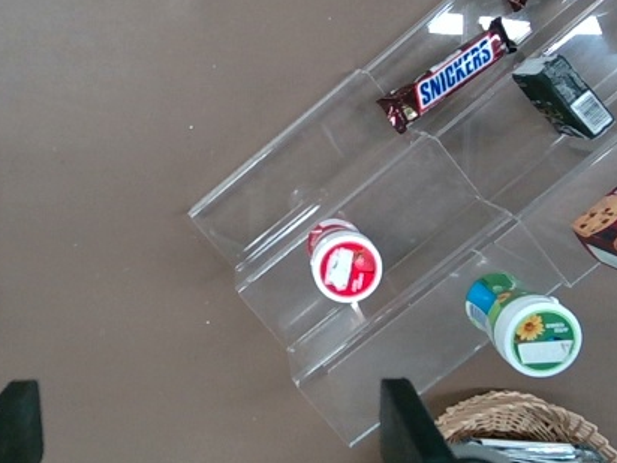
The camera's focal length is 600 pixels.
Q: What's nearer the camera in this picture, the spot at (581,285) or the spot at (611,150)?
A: spot at (611,150)
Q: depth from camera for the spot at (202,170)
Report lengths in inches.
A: 23.5
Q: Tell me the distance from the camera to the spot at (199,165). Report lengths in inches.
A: 23.5
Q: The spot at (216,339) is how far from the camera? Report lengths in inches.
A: 24.9
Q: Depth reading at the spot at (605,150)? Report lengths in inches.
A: 20.2
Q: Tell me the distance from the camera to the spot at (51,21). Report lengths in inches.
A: 22.0
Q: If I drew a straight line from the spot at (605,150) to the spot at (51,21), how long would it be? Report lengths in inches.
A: 20.4
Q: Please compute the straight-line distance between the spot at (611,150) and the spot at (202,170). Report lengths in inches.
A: 14.7
